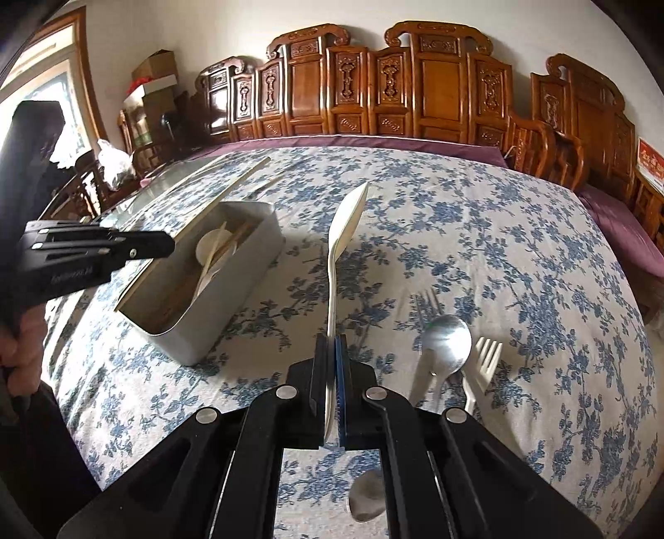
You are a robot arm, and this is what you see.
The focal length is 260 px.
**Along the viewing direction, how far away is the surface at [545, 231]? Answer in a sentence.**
The range from the camera to the surface at [545, 231] is 28.9cm.

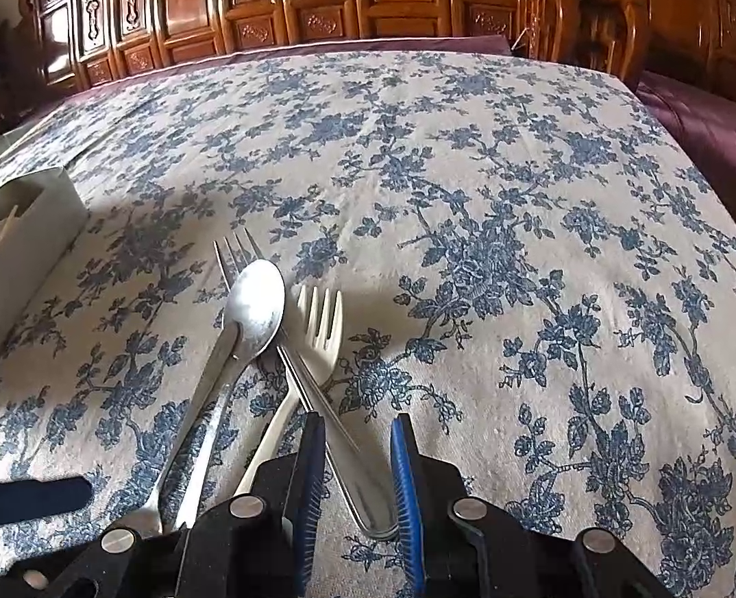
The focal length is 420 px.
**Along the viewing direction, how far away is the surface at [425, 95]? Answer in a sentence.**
The range from the camera to the surface at [425, 95] is 40.4cm.

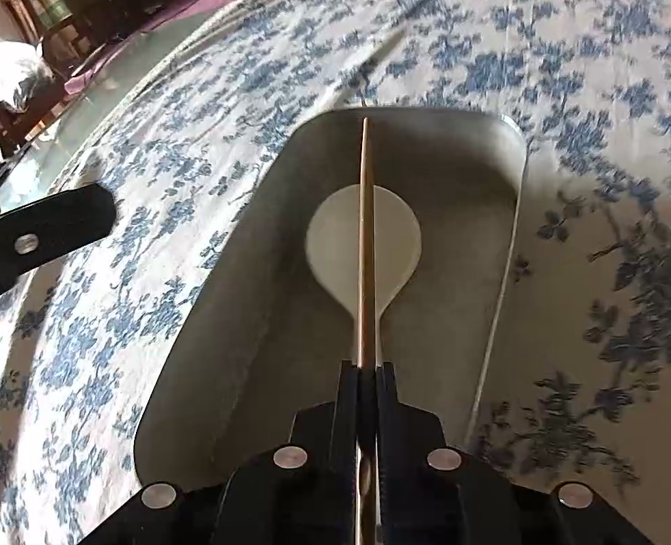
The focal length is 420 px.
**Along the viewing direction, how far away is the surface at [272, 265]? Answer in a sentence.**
The range from the camera to the surface at [272, 265] is 21.0cm.

